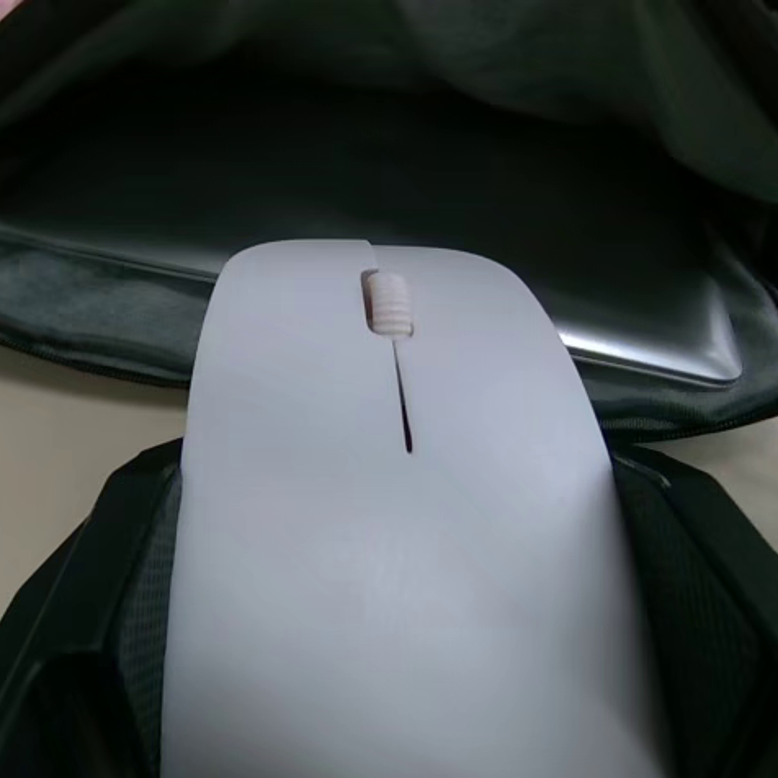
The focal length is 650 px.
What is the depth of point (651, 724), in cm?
6.5
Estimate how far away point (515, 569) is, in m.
0.070
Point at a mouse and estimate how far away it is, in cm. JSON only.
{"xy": [404, 592], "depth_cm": 6.7}
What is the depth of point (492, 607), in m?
0.068
